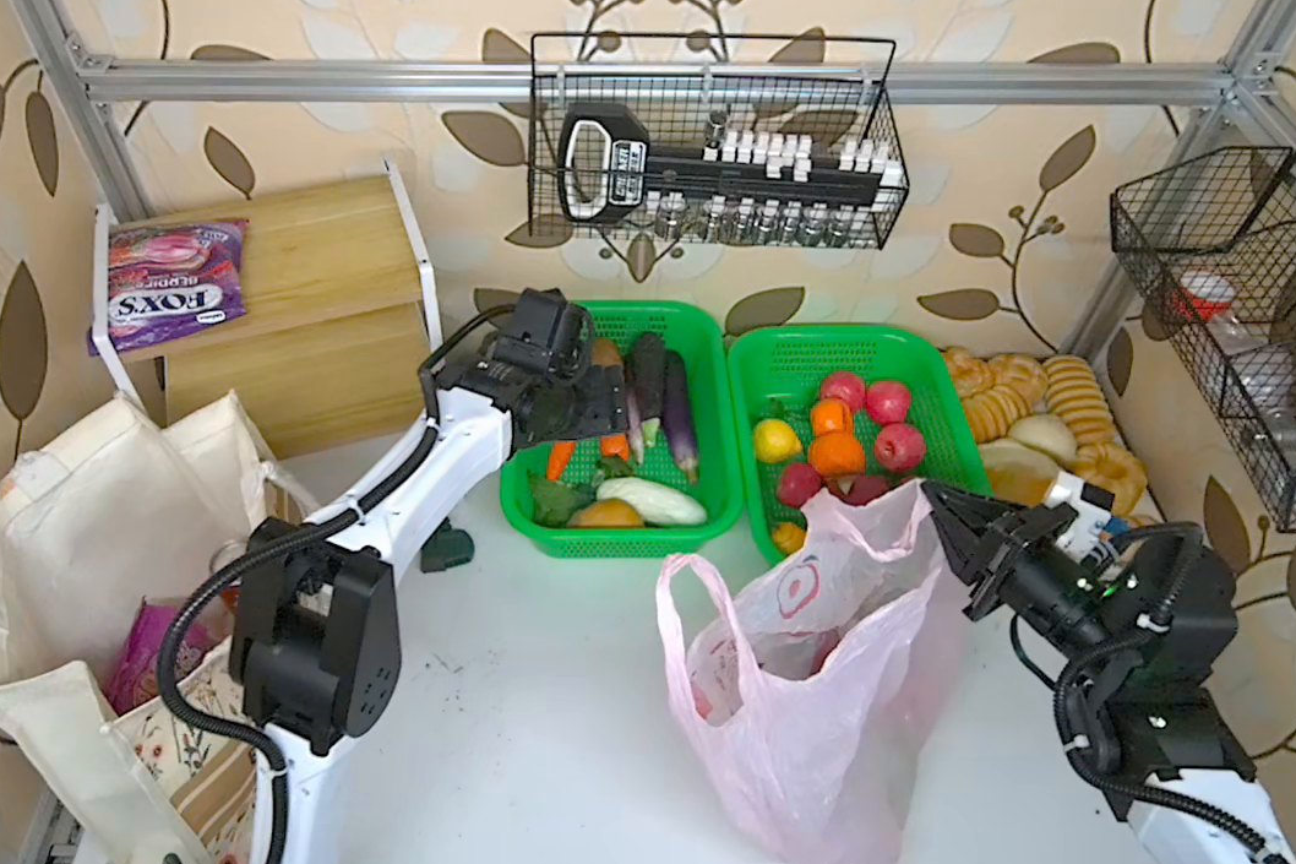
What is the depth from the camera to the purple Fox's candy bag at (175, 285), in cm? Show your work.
Edges: (105, 285), (245, 285)
Actual size ≈ 12.1 cm
Apparent size = 245 − 105 = 140 px
Focal length ≈ 900 px
Distance = focal length × actual size ÷ apparent size = 900 × 12.1 ÷ 140 = 77.8 cm
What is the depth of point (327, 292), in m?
0.840
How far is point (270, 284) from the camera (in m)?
0.842
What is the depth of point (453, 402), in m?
0.671
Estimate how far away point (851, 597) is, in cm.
83.6
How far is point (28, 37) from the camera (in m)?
0.884
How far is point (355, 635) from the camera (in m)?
0.535
